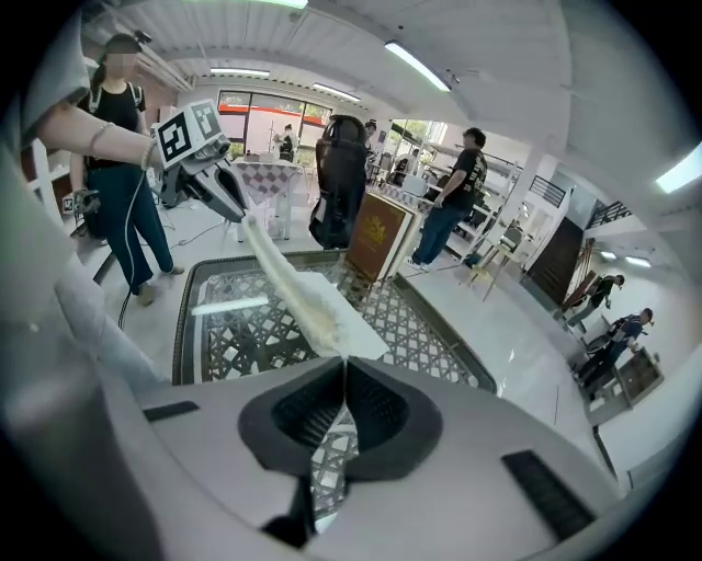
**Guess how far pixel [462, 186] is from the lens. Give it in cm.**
131.9 cm

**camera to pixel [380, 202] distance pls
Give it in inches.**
16.1 in

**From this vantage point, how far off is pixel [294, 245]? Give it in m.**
1.995 m

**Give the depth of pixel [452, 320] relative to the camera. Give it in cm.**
152.1 cm

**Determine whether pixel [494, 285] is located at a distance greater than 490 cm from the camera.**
no

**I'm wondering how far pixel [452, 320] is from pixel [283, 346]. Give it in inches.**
69.2 in

